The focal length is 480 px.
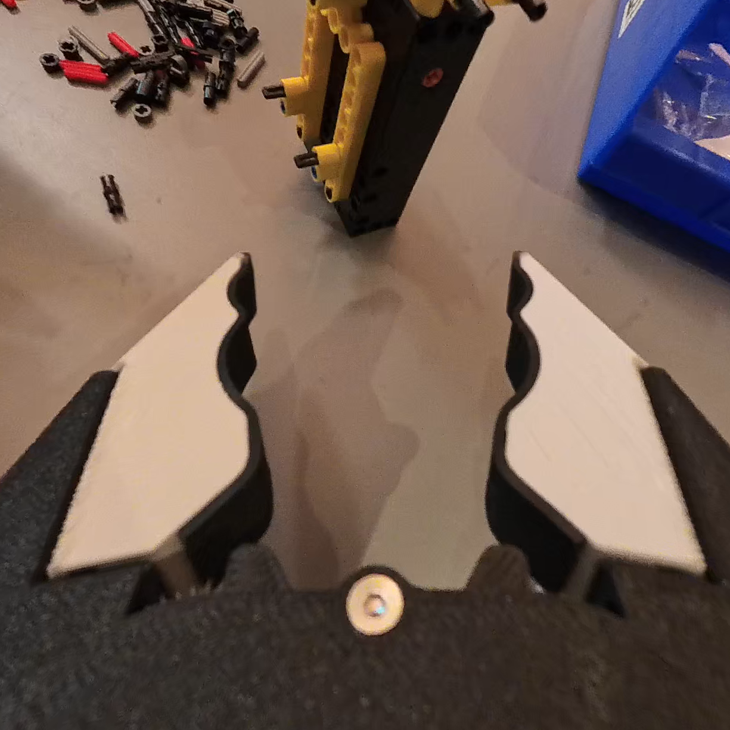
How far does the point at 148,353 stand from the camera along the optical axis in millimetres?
96

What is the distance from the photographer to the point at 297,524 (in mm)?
172

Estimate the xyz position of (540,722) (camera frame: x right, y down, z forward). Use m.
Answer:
(0.016, 0.032, 0.048)

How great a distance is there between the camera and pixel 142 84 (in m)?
0.199

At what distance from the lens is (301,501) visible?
0.570 feet

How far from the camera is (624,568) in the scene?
63mm

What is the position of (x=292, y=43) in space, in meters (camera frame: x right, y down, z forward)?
(-0.038, -0.170, 0.232)

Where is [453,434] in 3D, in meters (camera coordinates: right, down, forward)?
(0.035, 0.025, 0.191)

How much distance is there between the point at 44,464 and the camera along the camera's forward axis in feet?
0.252

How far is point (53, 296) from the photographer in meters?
0.175

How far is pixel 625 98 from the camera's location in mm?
202

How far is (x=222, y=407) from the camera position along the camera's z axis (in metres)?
0.085
